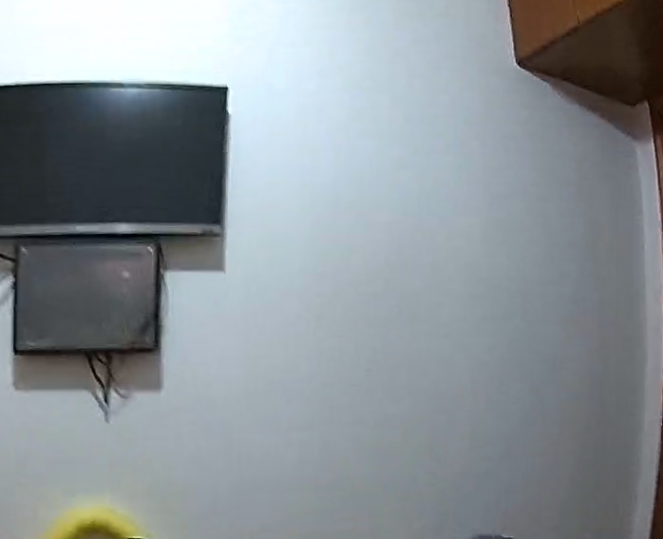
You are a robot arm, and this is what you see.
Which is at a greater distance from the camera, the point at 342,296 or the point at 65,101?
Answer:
The point at 342,296.
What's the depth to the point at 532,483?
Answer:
1.88 m.
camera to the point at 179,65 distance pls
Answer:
1.65 m.
